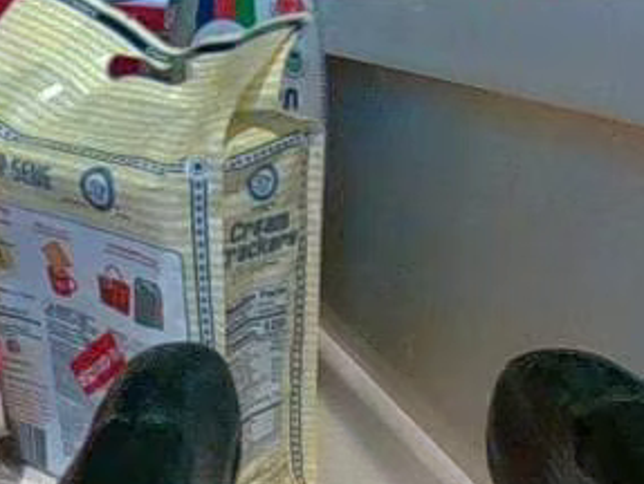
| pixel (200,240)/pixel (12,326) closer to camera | pixel (200,240) |
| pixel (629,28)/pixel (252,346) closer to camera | pixel (629,28) |
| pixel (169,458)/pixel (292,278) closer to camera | pixel (169,458) |
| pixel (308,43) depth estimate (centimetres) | 41 |
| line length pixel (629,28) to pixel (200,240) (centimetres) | 16 |
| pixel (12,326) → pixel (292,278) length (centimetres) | 13 |
